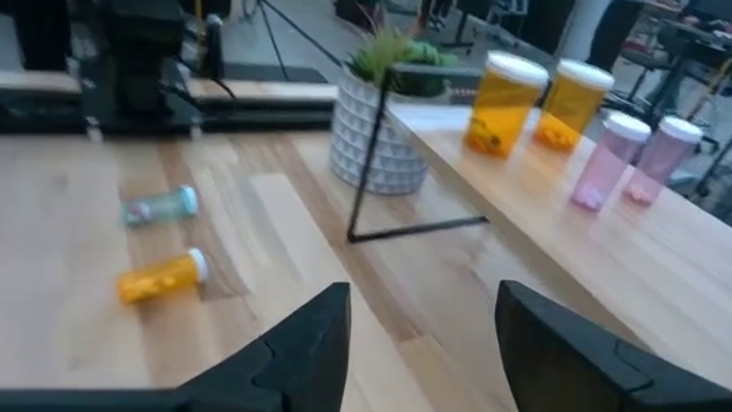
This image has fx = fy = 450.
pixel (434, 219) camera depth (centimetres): 54.1
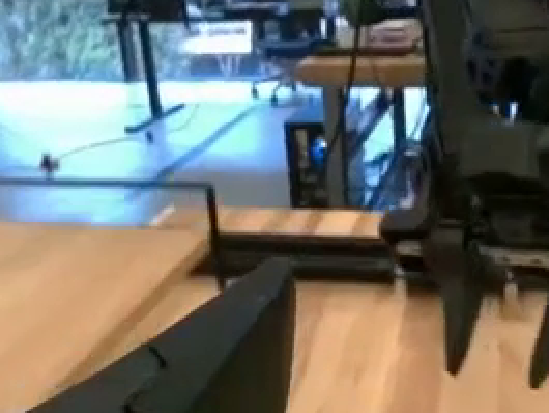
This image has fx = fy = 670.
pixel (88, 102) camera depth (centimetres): 494.8
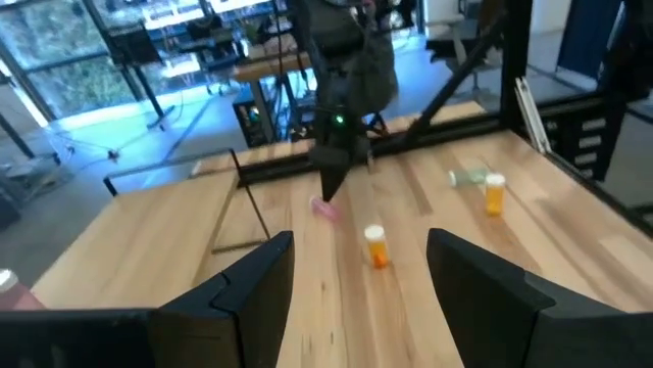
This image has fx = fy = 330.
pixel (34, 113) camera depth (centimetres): 407.0
